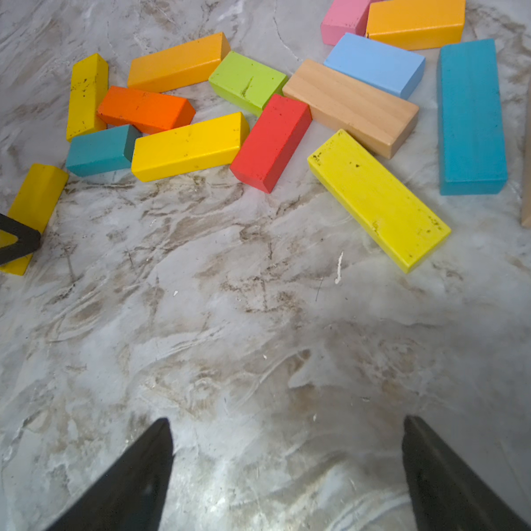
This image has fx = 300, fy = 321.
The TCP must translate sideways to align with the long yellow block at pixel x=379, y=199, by 0.049 metres right.
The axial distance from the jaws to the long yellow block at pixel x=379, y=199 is 0.102 metres.
